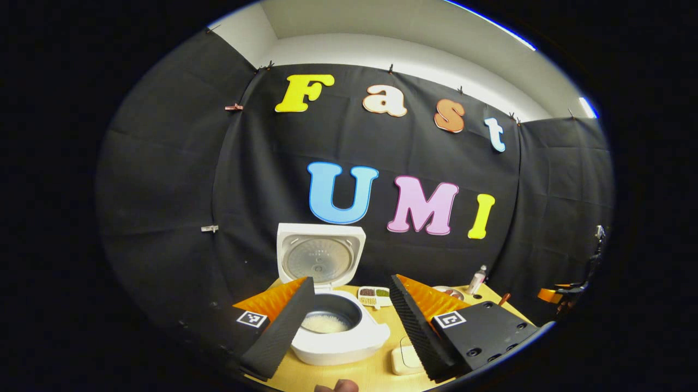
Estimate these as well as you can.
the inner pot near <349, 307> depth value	17.7 in.
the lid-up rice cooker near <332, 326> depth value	16.3 in.
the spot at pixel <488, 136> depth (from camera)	29.2 in.
